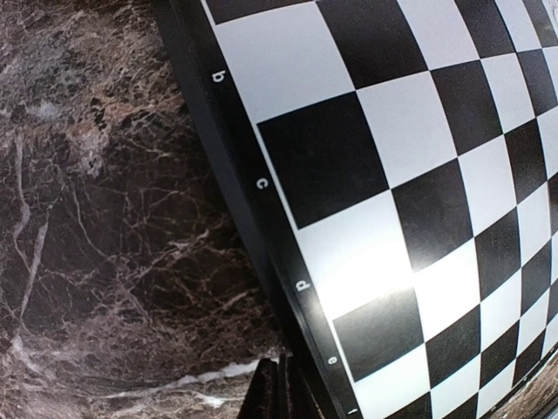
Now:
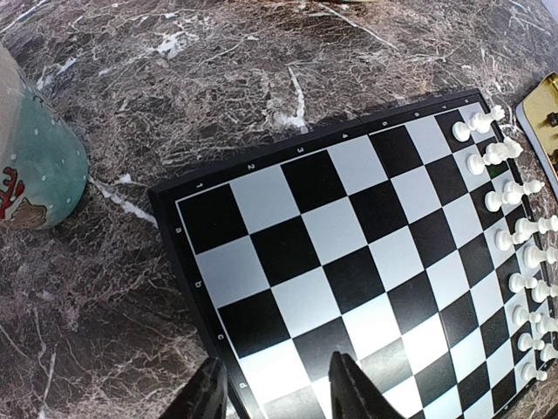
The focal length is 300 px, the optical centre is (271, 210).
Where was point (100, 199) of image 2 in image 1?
out of view
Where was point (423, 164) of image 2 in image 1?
out of view
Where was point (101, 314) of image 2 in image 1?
[158, 139]
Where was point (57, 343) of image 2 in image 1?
[52, 203]
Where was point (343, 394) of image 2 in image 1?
on the gripper
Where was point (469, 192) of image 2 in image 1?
out of view
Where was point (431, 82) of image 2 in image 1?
out of view
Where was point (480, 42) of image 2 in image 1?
out of view
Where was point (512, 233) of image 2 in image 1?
out of view
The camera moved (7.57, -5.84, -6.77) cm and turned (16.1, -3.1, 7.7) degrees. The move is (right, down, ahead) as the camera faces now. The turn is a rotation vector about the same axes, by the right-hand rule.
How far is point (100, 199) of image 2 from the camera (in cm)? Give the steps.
Same point in image 1: out of view, so can't triangulate
Depth by eye ~ 17.4 cm
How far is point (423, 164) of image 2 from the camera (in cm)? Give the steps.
Same point in image 1: out of view, so can't triangulate
Depth by eye ~ 18.7 cm
